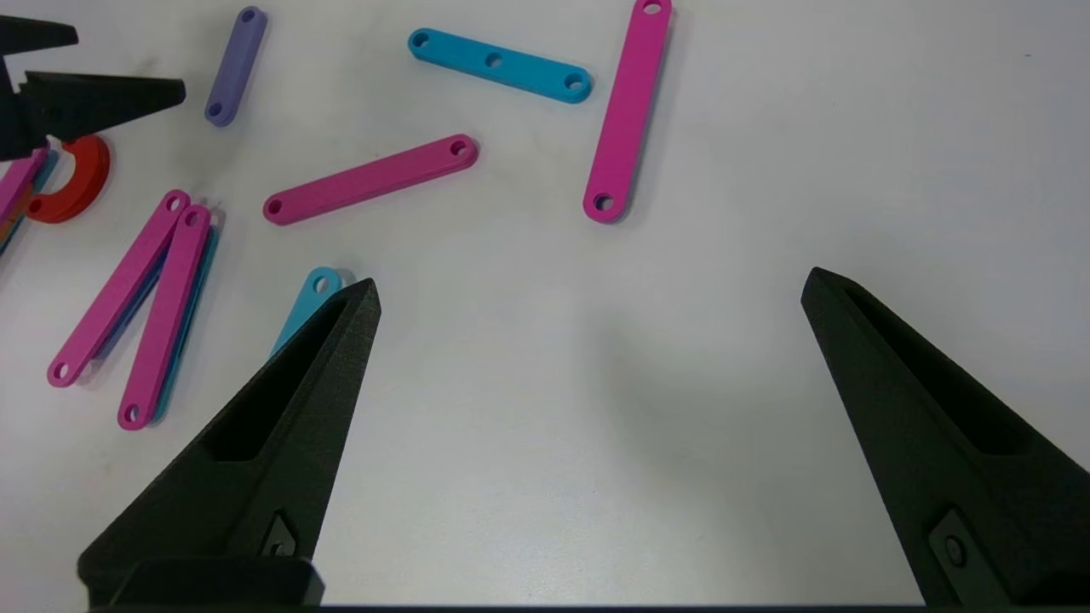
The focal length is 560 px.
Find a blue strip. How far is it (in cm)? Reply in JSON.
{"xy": [524, 71], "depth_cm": 29.9}
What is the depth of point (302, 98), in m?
0.341
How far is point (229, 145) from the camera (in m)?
0.345
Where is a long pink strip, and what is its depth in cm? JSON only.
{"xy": [191, 231], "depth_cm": 31.5}
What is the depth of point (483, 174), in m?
0.295
